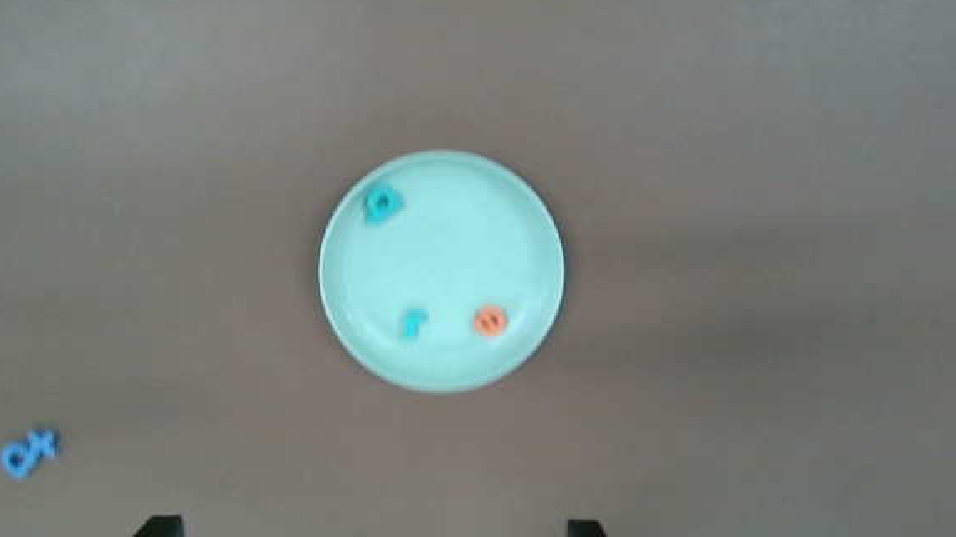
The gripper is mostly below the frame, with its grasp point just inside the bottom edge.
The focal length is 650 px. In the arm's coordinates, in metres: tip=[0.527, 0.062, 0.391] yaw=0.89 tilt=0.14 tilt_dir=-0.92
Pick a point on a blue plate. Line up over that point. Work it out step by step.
Blue plate: at (441, 255)
Spot straight below the gripper: (422, 252)
Error right in the image ≈ 0.015 m
Error up in the image ≈ -0.002 m
Image right, in the arm's axes = (cos(yaw), sin(yaw)) = (cos(0.89), sin(0.89)) = (0.629, 0.777)
Image up, in the arm's axes = (-sin(yaw), cos(yaw)) = (-0.777, 0.629)
Move = error right × image right + error up × image up = 0.015 × (0.629, 0.777) + (-0.002) × (-0.777, 0.629) = (0.011, 0.010) m
Target = tip + move = (0.527, 0.062) + (0.011, 0.010) = (0.538, 0.072) m
Distance to move = √(0.011² + 0.010²) = 0.015 m
Lined up already (within 0.02 m)? 0.015 < 0.02, so yes
